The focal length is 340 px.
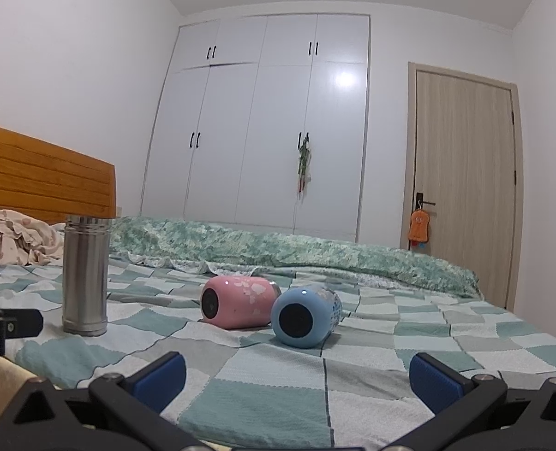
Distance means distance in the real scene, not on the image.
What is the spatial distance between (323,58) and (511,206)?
5.973 feet

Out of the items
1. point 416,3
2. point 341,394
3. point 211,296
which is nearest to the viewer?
point 341,394

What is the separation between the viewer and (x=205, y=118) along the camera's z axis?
2.658m

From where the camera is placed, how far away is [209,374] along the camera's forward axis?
29.2cm

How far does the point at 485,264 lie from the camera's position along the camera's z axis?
2.103 metres

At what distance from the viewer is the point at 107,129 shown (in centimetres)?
220.7

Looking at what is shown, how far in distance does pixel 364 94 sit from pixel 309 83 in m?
0.423

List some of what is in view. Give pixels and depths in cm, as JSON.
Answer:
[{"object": "soft bed", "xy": [367, 383], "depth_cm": 28.0}, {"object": "upright steel flask", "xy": [85, 275], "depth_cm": 37.0}, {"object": "pink cup", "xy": [239, 301], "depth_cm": 49.0}]

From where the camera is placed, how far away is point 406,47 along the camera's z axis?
7.767 ft

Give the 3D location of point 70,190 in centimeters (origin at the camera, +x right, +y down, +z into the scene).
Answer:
(-126.2, -25.3, 181.5)

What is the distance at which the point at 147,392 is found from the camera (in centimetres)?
9.7

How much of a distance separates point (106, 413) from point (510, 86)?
306.9 centimetres

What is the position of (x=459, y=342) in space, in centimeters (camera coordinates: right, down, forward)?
(28.1, 17.4, 45.5)

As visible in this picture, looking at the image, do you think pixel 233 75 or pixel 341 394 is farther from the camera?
pixel 233 75

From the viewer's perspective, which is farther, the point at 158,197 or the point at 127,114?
the point at 158,197

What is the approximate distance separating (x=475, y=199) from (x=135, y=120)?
103.71 inches

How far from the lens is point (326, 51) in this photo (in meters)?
2.495

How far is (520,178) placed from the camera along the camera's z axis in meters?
2.095
